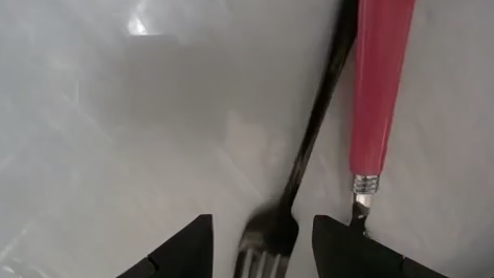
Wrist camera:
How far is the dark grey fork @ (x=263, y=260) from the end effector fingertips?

Approx. 0.10 m

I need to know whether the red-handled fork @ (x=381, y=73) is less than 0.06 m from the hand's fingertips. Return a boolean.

False

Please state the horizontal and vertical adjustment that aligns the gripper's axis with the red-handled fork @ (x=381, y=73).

Right: 0.05 m, up: 0.05 m

